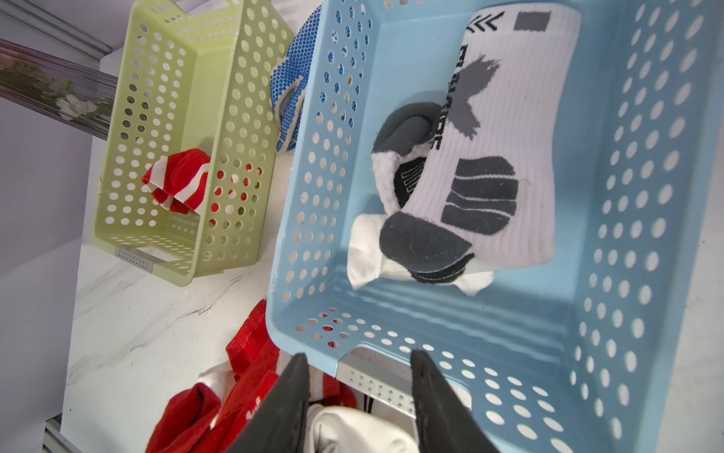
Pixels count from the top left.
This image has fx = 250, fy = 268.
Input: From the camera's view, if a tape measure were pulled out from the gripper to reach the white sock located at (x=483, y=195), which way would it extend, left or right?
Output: right
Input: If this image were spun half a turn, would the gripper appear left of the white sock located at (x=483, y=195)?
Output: no
